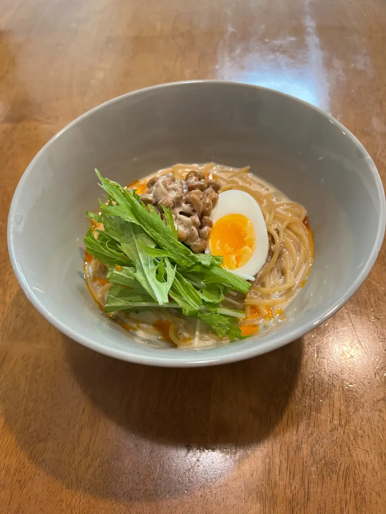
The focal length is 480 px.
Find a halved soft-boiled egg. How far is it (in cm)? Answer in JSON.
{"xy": [238, 234], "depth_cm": 27.3}
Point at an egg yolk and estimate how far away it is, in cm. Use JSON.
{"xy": [233, 240], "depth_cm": 27.2}
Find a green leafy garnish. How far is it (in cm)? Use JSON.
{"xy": [158, 264], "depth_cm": 23.0}
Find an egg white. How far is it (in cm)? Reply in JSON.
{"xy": [258, 223], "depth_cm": 27.7}
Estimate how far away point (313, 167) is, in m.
0.264
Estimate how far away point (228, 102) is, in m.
0.266
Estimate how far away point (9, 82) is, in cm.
36.3
